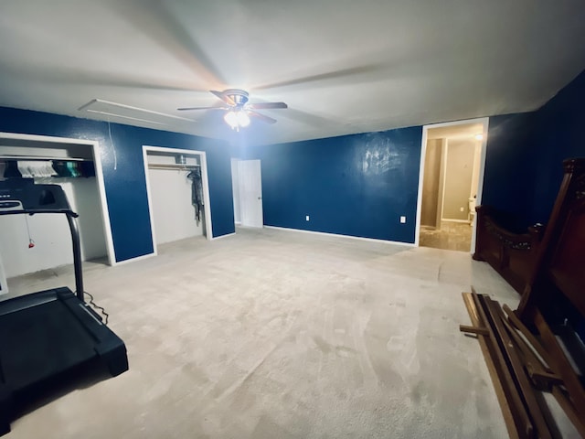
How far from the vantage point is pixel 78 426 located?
1.33m

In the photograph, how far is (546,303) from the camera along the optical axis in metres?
2.03

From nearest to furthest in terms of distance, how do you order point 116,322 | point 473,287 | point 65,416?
point 65,416 → point 116,322 → point 473,287

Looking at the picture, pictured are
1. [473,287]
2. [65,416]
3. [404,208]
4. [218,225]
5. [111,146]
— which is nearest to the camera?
[65,416]

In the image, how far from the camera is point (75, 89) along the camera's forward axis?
244 cm

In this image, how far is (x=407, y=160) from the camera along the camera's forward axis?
4488 mm

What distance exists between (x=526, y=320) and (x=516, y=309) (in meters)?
0.14

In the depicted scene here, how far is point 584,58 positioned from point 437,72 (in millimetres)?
1099

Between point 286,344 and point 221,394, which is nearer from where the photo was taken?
point 221,394

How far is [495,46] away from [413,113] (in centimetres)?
181

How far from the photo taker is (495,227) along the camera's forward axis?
3.09 meters

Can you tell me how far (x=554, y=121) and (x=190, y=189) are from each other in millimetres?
6312

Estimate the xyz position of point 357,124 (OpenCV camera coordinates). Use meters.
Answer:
(1.17, -1.69, 4.16)

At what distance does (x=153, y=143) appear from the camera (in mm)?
4320

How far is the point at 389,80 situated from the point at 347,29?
38.8 inches

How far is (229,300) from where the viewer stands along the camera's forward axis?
2.70 m

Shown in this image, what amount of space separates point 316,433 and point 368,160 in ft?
15.1

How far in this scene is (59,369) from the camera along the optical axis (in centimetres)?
149

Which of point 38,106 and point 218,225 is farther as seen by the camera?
point 218,225

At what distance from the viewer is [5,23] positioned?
1.41m

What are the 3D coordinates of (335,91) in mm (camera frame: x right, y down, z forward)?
(474, -1433, 2598)

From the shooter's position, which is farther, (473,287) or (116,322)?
(473,287)

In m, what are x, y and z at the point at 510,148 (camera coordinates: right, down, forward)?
(3.46, -1.12, 3.70)
